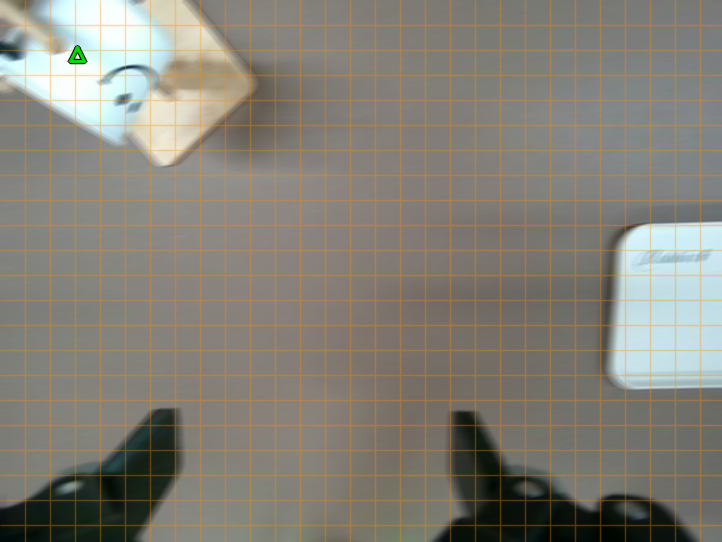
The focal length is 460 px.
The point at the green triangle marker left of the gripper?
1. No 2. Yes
2
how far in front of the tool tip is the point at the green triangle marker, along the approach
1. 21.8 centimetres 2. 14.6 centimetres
2
